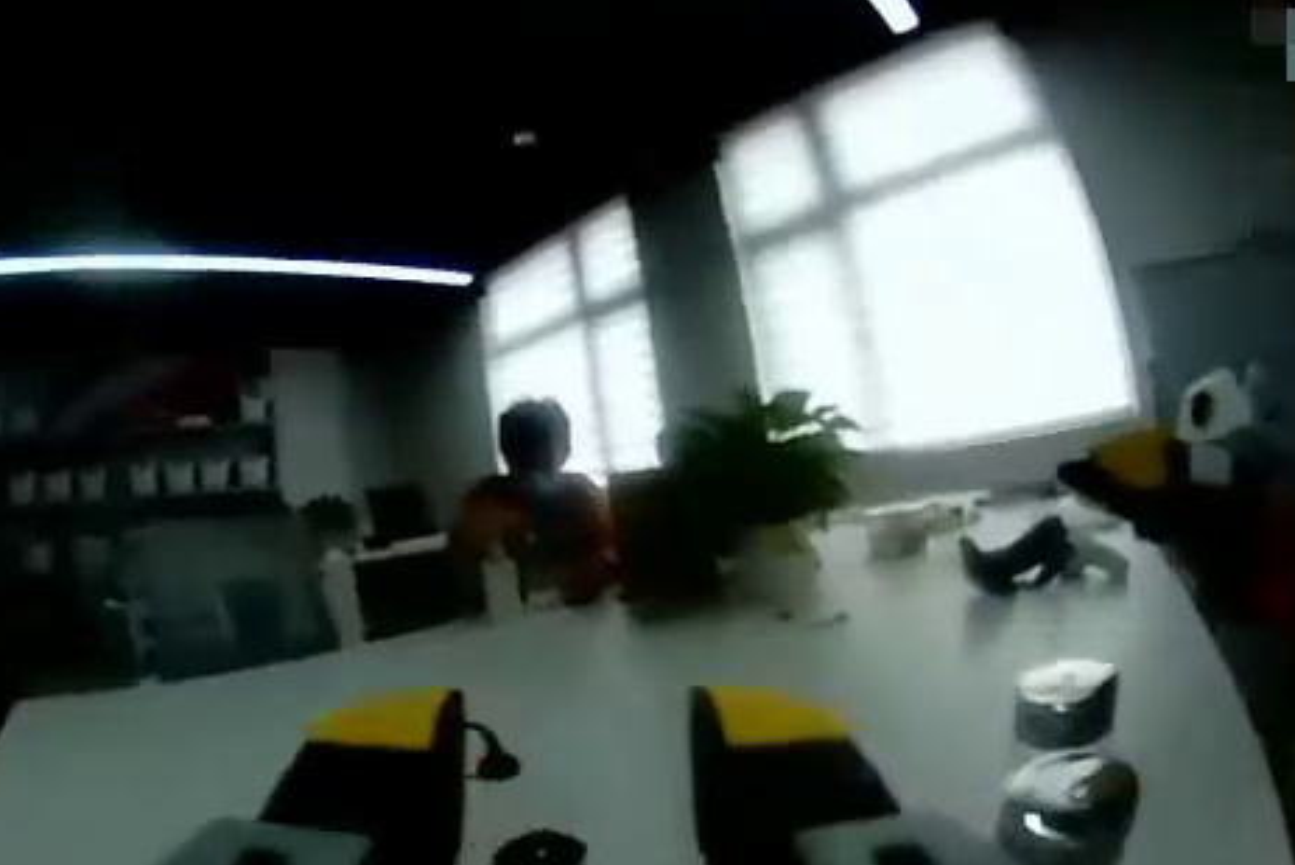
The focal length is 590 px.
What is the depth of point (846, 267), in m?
2.509
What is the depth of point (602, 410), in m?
3.885
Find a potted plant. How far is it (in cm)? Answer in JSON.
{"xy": [762, 466], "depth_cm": 97.6}
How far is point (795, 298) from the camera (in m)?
2.748
